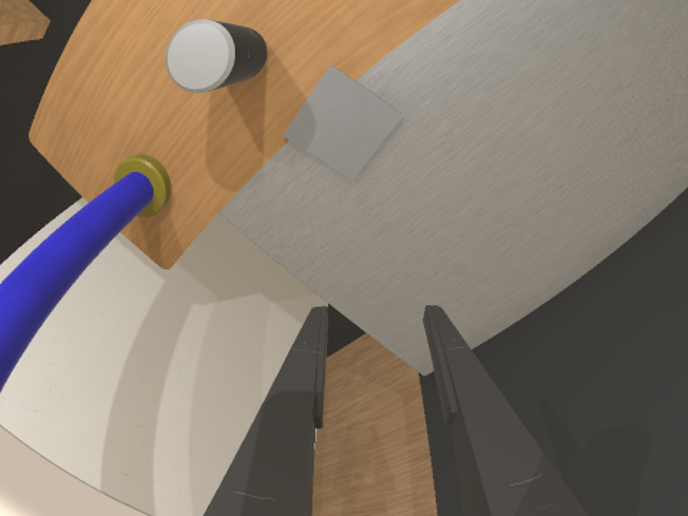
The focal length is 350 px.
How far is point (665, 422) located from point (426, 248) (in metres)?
0.410

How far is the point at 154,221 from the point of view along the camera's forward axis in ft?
1.513

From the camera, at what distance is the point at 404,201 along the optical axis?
17.23 inches

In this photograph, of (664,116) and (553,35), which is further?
(664,116)

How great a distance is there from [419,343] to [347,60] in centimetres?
45.5

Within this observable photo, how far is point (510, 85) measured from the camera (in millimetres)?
346

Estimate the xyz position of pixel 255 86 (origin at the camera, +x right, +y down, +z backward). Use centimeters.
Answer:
(-10.3, -19.9, -36.1)

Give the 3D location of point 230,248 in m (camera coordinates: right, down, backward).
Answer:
(-0.326, -0.027, -0.955)

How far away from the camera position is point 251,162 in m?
0.413

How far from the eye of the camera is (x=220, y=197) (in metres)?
0.440

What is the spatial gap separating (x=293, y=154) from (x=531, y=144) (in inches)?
11.95

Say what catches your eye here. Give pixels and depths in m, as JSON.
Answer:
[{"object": "can", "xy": [214, 55], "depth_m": 0.237}, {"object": "tile", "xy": [343, 122], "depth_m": 0.375}]

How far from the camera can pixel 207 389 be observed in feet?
2.058

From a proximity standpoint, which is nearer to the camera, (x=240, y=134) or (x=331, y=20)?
(x=331, y=20)

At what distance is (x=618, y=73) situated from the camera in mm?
314

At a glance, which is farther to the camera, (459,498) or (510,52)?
(459,498)

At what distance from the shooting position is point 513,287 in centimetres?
50.9

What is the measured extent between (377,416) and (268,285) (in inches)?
28.66
